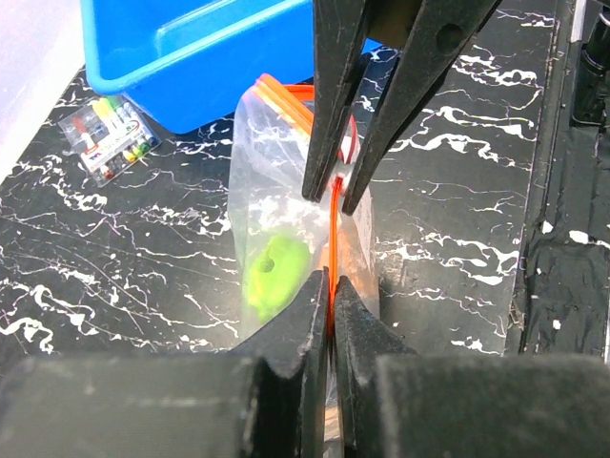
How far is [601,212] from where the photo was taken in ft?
1.22

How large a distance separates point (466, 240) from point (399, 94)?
0.969 feet

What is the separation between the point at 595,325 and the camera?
1.091 feet

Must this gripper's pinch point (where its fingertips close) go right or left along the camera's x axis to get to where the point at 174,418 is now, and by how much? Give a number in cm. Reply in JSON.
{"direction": "left", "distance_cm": 1.9}

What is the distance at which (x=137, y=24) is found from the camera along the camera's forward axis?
643 mm

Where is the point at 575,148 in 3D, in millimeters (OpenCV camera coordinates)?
(283, -85, 408)

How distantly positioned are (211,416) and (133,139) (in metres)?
0.60

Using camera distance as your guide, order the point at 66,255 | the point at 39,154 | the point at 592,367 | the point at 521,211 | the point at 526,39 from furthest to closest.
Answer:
the point at 39,154 > the point at 66,255 > the point at 526,39 > the point at 521,211 > the point at 592,367

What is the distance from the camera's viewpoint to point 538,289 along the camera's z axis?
0.36 meters

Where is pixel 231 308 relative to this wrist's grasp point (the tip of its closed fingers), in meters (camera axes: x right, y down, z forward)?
(-0.086, 0.063, 0.287)

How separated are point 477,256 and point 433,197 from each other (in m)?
0.08

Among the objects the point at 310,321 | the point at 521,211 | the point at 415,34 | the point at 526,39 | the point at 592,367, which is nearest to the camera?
the point at 592,367

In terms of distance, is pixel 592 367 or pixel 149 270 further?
pixel 149 270

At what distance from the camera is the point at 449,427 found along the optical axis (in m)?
0.03

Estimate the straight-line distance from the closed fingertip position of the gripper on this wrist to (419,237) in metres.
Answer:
0.28

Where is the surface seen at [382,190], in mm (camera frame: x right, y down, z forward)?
(86, -42, 448)

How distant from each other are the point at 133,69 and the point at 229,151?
0.566 ft

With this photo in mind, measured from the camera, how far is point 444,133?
45.8 cm

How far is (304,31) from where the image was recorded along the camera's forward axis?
47.2cm

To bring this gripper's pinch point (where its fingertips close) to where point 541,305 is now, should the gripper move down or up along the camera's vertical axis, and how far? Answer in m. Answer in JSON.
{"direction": "down", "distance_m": 0.049}

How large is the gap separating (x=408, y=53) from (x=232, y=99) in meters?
0.44

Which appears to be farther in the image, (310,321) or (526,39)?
(526,39)

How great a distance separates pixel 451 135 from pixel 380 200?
11.2 centimetres

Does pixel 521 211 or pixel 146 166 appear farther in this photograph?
pixel 146 166

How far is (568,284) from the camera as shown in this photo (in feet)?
1.16

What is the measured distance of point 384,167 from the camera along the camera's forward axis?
0.46 meters

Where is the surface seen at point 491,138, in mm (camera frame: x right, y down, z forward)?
(205, -99, 438)
